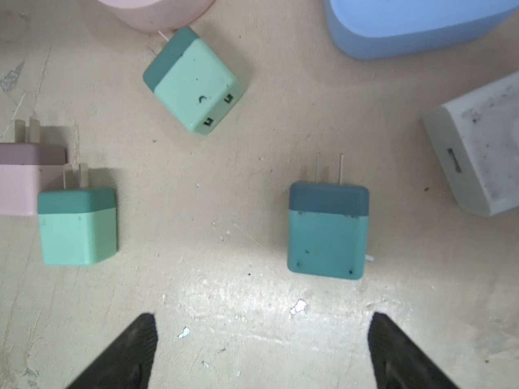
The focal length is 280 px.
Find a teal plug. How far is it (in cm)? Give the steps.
Pixel: (187, 76)
Opposite edges: (166, 107), (218, 57)
Size in the image = √((218 − 166)² + (107 − 57)²) = 72 px
Real size ≈ 4.0 cm
Distance from the camera = focal length × real size ÷ size in the image = 280 × 4.0 ÷ 72 = 15.6 cm
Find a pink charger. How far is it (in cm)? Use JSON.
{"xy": [25, 166], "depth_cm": 17.7}
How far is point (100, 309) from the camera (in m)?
0.20
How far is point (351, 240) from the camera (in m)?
0.14
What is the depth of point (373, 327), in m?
0.09
